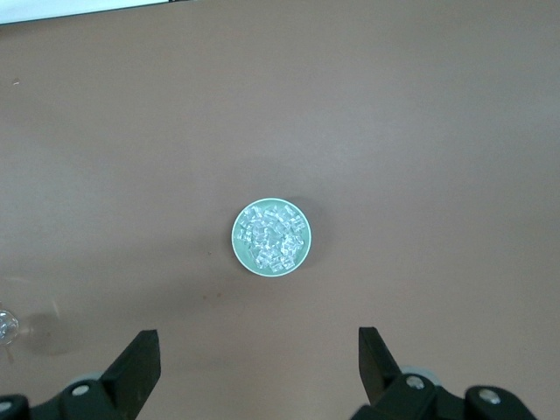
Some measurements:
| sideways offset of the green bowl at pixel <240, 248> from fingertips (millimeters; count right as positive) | -57 |
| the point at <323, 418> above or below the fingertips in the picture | below |
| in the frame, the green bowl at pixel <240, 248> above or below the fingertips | above |
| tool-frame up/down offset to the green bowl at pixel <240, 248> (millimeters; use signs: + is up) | -54 |
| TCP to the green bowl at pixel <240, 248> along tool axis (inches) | 16.5 |
